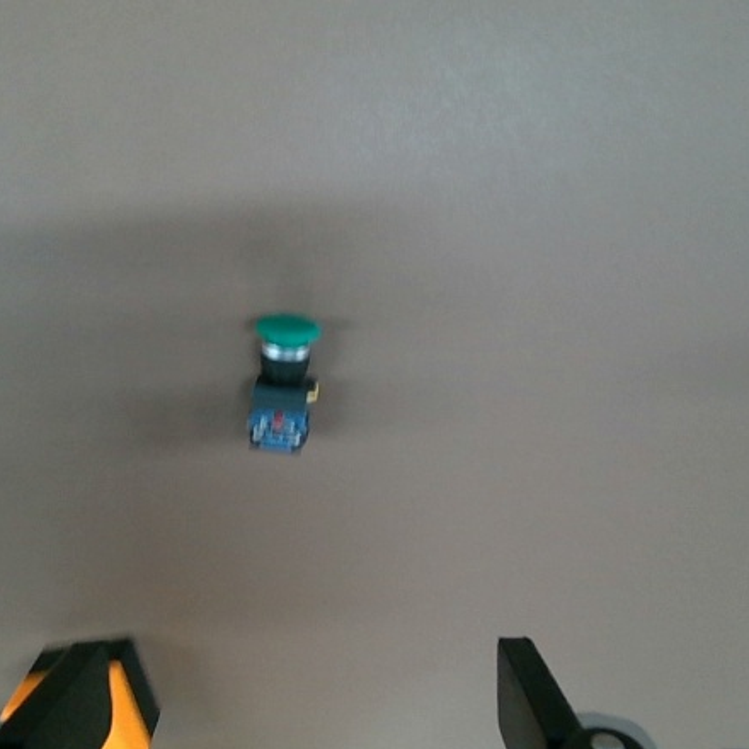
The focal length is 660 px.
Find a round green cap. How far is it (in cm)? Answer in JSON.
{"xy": [285, 331], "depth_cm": 38.2}
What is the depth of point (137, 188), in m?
0.375
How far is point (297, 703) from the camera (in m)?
0.504
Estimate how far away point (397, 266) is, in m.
0.390
